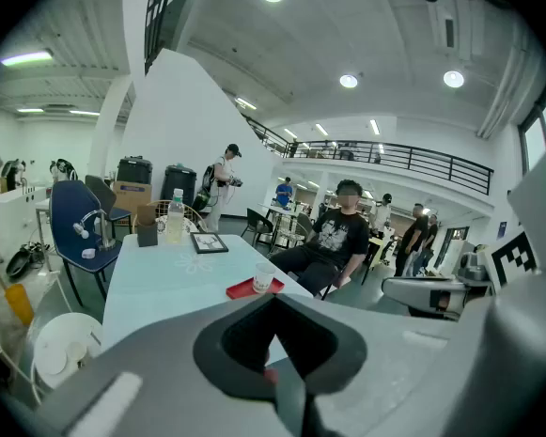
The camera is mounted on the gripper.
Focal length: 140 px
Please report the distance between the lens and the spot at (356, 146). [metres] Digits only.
3.95

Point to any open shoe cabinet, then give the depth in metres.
Not visible.

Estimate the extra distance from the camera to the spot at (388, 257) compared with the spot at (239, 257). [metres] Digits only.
3.38

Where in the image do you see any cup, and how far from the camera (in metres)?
(263, 281), 0.42 m

